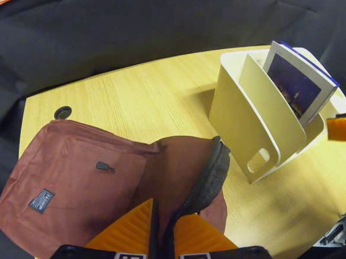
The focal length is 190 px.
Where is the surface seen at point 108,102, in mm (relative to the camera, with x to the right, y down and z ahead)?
(-185, -91, 515)

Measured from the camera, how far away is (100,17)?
368 mm

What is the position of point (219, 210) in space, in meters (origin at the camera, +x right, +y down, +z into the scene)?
(0.091, 0.172, 0.320)

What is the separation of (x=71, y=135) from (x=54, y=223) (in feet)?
0.641

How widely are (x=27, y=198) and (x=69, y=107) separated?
0.339 m

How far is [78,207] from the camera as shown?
0.270m

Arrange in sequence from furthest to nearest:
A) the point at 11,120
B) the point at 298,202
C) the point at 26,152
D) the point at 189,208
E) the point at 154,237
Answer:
the point at 11,120
the point at 298,202
the point at 26,152
the point at 189,208
the point at 154,237

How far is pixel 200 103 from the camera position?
0.530 m

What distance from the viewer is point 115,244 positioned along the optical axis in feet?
0.253

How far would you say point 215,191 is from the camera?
0.435ft

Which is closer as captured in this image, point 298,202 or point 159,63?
point 298,202

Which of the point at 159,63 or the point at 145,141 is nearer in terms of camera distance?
the point at 145,141

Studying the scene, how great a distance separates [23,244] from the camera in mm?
173

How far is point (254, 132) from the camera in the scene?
0.328m

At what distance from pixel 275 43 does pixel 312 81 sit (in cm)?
12.1

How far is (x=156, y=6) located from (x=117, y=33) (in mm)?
138

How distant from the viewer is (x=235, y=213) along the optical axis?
0.347 metres
